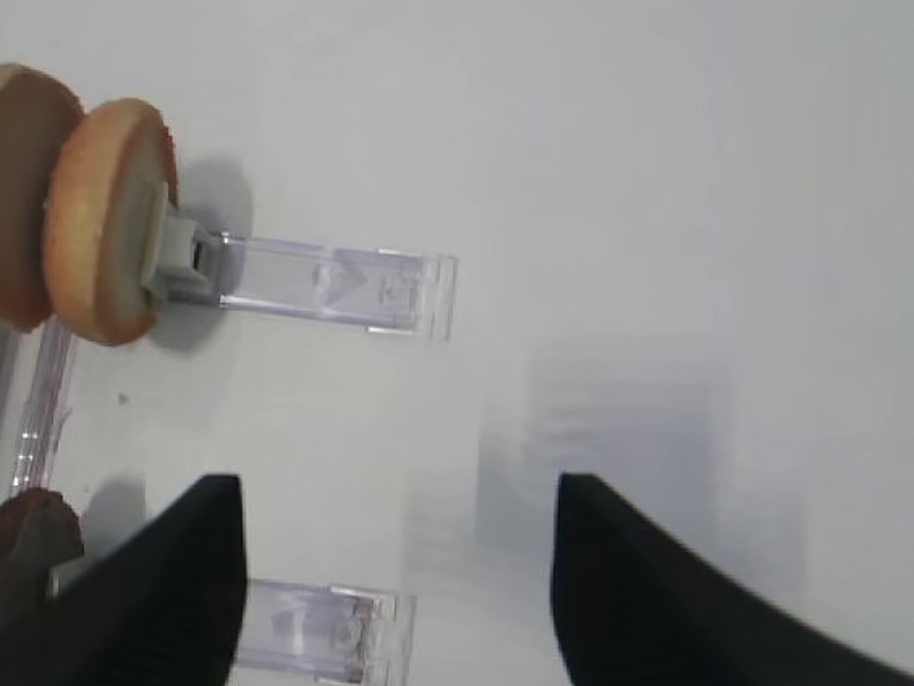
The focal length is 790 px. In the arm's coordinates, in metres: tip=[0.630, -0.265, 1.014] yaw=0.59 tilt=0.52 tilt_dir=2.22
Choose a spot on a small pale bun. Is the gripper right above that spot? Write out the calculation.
Small pale bun: pixel (2, 122)
Spot straight below the gripper: (413, 494)
Error right in the picture ≈ -0.132 m
Error up in the picture ≈ 0.121 m
Picture right, in the arm's axes = (cos(yaw), sin(yaw)) = (cos(0.59), sin(0.59)) = (0.831, 0.556)
Picture up, in the arm's axes = (-sin(yaw), cos(yaw)) = (-0.556, 0.831)
Move = error right * picture right + error up * picture up = -0.132 * (0.831, 0.556) + 0.121 * (-0.556, 0.831) = (-0.177, 0.027) m
New position = tip + move = (0.630, -0.265) + (-0.177, 0.027) = (0.453, -0.238) m
Distance to move = sqrt((-0.177)^2 + 0.027^2) = 0.179 m
Lined up (within 0.02 m)? 0.179 >= 0.02, so no
